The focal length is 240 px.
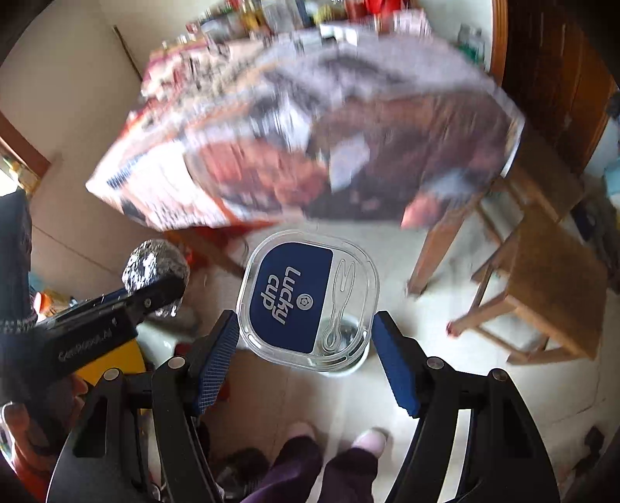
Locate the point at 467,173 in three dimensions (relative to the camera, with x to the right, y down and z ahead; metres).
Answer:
(0.182, -0.091, 0.207)

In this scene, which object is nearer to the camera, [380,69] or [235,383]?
[380,69]

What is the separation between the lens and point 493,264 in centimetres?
55.1

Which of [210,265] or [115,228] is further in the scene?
[210,265]

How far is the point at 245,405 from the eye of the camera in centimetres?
77.7

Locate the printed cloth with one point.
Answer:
[310,135]

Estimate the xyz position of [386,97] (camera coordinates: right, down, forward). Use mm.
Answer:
(77, -147, 176)

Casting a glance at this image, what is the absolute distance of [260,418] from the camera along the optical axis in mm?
743

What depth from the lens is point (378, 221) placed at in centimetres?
34.2

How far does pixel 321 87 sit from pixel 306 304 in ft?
0.755

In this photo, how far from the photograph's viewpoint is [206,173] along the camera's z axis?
0.987 feet

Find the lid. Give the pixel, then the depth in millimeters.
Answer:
[316, 322], 116 millimeters

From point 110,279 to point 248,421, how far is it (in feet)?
2.667

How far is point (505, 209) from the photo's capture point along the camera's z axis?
0.757 metres

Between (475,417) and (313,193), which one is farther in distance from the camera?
(313,193)

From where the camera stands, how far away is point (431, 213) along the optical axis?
11.49 inches

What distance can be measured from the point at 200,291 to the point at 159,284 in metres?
0.988

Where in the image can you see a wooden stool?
[550, 279]

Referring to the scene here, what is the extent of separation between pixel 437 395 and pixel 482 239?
0.989 metres

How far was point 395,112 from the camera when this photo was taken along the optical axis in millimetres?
173
